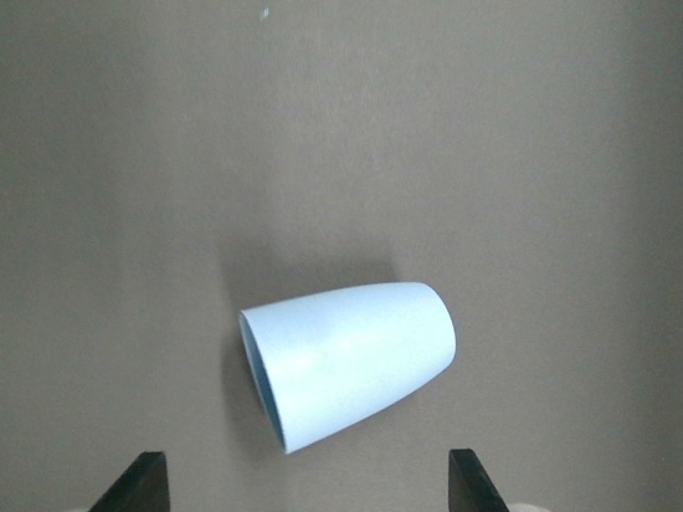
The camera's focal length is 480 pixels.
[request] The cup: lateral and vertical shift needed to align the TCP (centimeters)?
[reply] Right: 0.7 cm and up: 2.9 cm
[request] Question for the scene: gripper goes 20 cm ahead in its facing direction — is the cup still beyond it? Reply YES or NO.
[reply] NO
